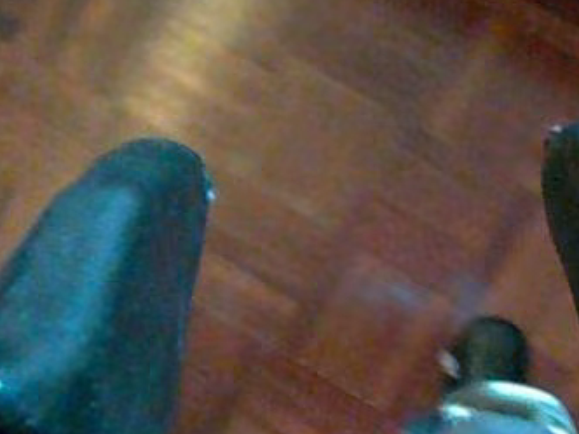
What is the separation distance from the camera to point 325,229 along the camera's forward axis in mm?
665

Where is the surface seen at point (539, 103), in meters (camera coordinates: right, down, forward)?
(0.228, -0.104, 0.627)

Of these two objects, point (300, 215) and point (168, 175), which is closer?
point (168, 175)

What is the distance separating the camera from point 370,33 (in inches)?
25.87

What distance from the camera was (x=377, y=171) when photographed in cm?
65.5

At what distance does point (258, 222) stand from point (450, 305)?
0.198m

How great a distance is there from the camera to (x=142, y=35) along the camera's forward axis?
696mm

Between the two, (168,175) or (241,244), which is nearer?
(168,175)

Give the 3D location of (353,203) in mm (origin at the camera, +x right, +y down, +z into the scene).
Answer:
(59, -13, 659)

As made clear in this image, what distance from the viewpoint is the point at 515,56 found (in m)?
0.631

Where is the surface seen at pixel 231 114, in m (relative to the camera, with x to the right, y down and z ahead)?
(-0.056, -0.097, 0.680)

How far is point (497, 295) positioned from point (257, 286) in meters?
0.228

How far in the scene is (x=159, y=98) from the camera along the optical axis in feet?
2.277

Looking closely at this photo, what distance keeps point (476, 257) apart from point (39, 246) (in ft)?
1.982

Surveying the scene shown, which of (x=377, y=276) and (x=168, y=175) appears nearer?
(x=168, y=175)

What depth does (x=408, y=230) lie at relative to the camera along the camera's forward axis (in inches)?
25.57

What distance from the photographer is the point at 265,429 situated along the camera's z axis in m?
0.676

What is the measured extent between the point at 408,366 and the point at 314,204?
0.581 feet

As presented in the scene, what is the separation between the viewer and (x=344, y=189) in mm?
661

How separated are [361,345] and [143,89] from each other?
0.321 meters

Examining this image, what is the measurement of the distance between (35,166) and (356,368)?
36.8 centimetres
